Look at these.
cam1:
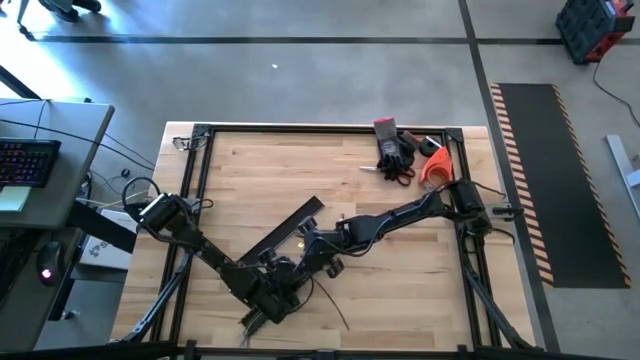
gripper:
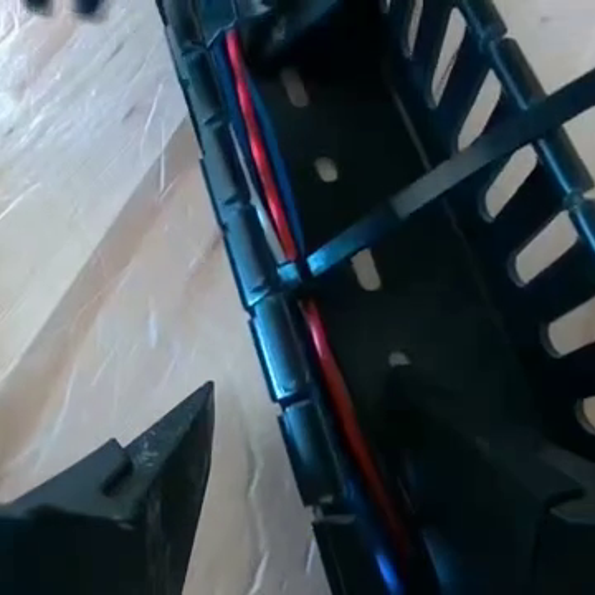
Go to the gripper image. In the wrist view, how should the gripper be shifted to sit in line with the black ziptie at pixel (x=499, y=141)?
In the wrist camera view, aligning the jaws with the black ziptie at pixel (x=499, y=141) takes a move of 1.1 in right and 2.0 in up.
